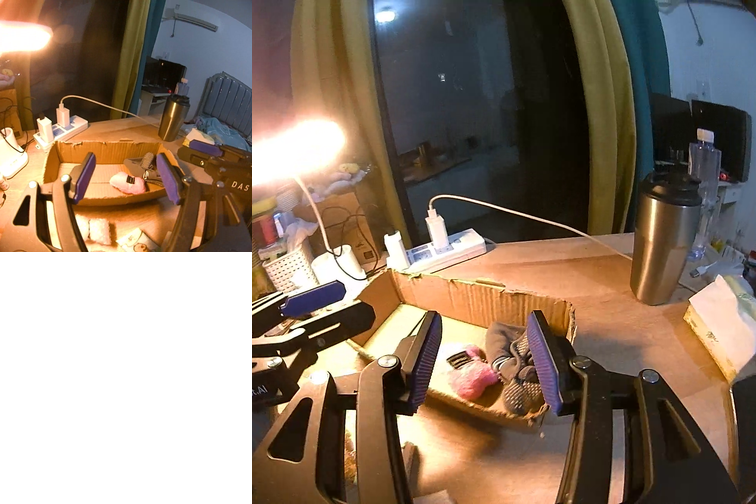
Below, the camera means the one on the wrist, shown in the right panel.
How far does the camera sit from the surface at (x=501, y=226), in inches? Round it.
about 33 in
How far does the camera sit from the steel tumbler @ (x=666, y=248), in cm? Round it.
about 24 cm
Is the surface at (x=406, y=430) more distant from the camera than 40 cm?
no
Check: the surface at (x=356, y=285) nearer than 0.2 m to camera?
no
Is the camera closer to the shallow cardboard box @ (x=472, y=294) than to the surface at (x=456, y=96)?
yes
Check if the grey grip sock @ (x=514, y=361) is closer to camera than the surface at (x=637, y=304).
yes
